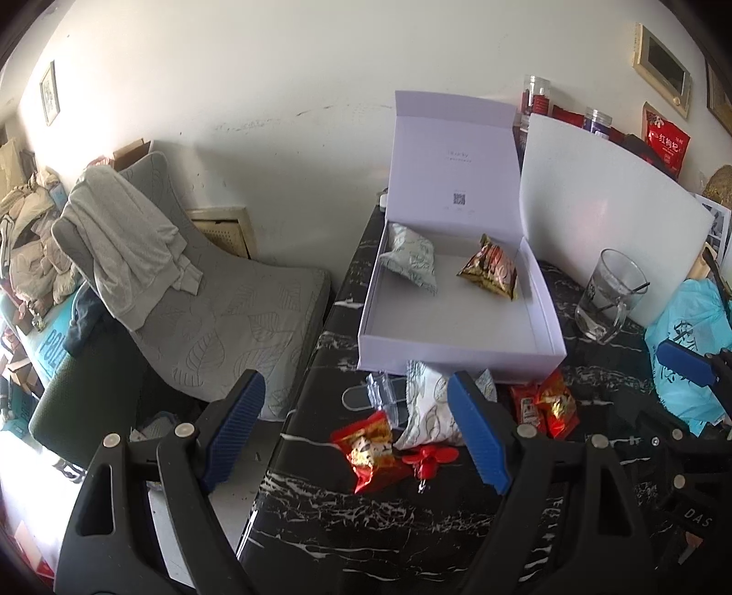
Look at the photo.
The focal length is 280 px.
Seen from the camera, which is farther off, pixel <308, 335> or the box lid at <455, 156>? Pixel <308, 335>, it's more distant.
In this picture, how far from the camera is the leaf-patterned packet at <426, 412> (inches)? 8.8 in, roughly.
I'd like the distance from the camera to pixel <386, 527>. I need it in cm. Its depth is about 18.2 cm.
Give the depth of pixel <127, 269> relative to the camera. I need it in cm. Roughly 52.7 cm.
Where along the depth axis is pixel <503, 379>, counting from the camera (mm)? 269 mm from the camera.
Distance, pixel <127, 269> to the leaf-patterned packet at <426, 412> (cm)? Estimated: 72.2 cm.
